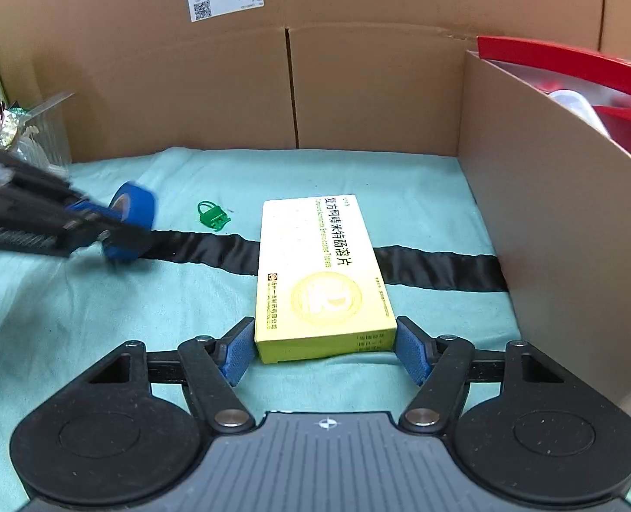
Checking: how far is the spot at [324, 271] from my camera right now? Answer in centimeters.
15.7 cm.
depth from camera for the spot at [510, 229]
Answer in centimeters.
17.6 cm.
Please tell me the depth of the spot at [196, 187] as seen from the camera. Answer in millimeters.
294 mm.
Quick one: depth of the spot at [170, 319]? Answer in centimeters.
17.6 cm.
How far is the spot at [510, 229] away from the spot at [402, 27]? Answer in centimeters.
20.9 cm.
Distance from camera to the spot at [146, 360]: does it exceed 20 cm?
Nope.
